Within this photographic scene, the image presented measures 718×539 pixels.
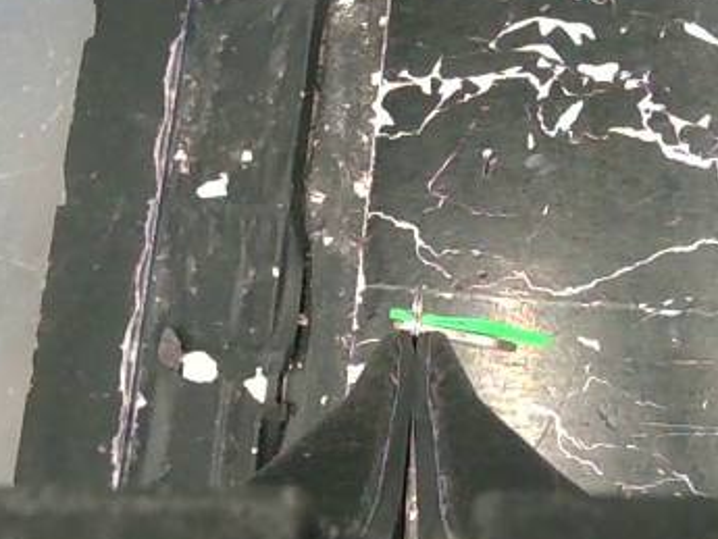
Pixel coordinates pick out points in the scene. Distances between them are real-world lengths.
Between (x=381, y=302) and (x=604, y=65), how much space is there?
122 millimetres

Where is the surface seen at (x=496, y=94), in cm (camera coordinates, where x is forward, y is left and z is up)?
(30.8, -5.3, 6.7)

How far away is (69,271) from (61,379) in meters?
0.048

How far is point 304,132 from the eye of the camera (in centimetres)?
34.9

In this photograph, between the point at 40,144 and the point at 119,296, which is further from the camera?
the point at 40,144

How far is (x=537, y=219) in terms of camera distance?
295 millimetres

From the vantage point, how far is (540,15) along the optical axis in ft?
1.003

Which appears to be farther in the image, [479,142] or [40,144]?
[40,144]

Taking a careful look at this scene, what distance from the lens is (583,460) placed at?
10.93 inches

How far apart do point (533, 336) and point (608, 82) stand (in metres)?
0.097

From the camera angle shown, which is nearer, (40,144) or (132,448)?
(132,448)

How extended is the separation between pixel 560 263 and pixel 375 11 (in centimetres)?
14.2

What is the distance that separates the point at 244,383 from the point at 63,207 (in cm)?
12.6

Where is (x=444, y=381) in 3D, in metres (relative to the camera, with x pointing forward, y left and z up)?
(0.116, -0.012, -0.016)

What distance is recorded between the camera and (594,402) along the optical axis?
0.279 meters

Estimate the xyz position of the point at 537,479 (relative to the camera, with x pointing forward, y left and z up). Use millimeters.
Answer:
(81, -18, -21)

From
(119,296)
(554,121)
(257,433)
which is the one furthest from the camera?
(119,296)

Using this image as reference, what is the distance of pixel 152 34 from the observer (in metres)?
0.379

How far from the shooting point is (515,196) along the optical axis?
300 millimetres

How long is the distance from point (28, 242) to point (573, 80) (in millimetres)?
258

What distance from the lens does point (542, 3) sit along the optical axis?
0.306 metres

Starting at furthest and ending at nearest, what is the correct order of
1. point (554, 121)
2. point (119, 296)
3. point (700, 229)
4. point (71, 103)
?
1. point (71, 103)
2. point (119, 296)
3. point (554, 121)
4. point (700, 229)

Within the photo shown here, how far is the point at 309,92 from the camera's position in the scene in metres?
0.351
